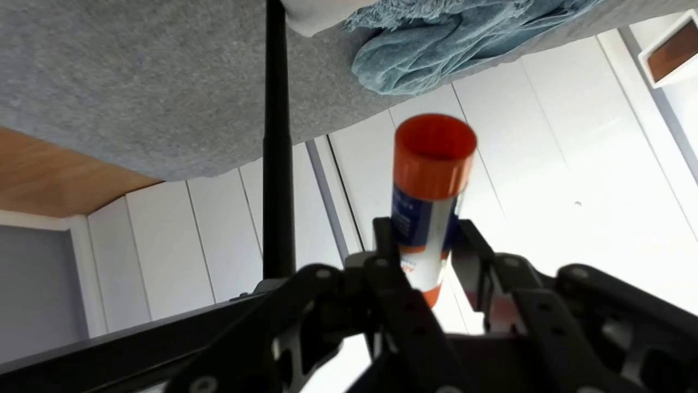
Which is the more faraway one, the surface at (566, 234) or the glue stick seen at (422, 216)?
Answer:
The surface at (566, 234).
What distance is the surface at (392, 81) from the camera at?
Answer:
~88cm.
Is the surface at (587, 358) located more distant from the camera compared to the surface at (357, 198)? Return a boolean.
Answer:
False
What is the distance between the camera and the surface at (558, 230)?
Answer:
~200cm.
